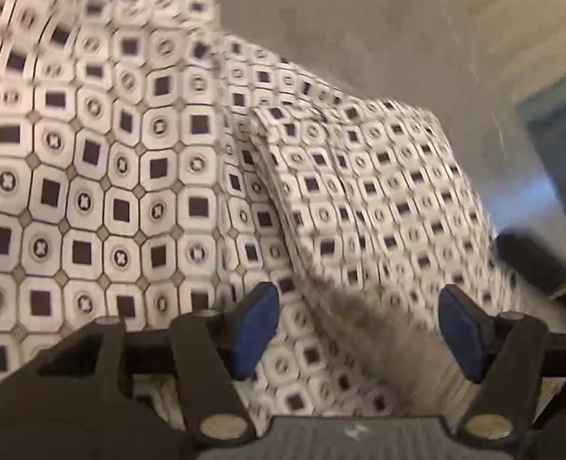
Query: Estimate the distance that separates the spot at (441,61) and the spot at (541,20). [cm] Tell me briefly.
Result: Going straight from the spot at (441,61) to the spot at (541,20) covers 129.9 cm.
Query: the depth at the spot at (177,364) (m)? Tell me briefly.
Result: The distance from the camera to the spot at (177,364) is 0.086 m.
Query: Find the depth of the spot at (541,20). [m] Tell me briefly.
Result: The spot at (541,20) sits 1.403 m from the camera.
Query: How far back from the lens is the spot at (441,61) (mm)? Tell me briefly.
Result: The camera is separated from the spot at (441,61) by 536 mm.
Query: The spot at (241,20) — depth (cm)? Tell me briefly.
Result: In this image, the depth of the spot at (241,20) is roughly 28.7 cm.
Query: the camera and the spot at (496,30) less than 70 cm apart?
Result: No.
